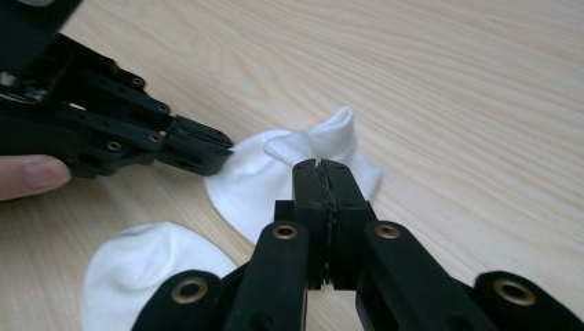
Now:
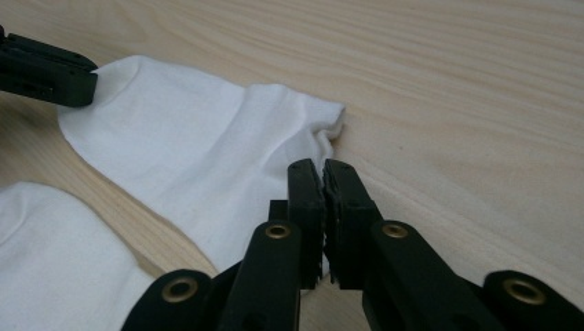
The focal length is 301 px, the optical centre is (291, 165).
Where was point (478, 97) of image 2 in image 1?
[581, 225]
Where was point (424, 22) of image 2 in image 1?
[528, 140]
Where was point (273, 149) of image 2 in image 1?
hidden
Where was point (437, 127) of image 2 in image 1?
[543, 246]
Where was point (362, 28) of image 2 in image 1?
[471, 133]
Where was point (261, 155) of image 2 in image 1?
hidden
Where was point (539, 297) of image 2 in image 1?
on the gripper
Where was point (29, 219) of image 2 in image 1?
[179, 261]
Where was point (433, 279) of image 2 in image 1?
on the gripper
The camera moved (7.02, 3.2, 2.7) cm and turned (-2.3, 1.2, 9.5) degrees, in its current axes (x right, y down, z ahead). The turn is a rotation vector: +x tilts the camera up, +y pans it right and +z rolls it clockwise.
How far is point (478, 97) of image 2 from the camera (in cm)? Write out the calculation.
Match in image 1: (581, 225)
Lens distortion: small
Without the rotation = (581, 225) rotated by (2.3, -1.2, -9.5) degrees = (573, 165)
Shift in x = 573 - 478 = 95 px
Pixels from centre = 573 - 291 = 282 px
Depth = (focal length × move right - pixels from centre × move ahead) / shift = (301 × 7.02 - 282 × 2.7) / 95 = (2113.02 - 761.4) / 95 = 1351.62 / 95 = 14.2 cm
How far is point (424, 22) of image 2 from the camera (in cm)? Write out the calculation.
Match in image 1: (528, 140)
Lens distortion: small
Without the rotation = (528, 140) rotated by (2.3, -1.2, -9.5) degrees = (511, 90)
Shift in x = 511 - 424 = 87 px
Pixels from centre = 511 - 291 = 220 px
Depth = (focal length × move right - pixels from centre × move ahead) / shift = (301 × 7.02 - 220 × 2.7) / 87 = (2113.02 - 594) / 87 = 1519.02 / 87 = 17.5 cm
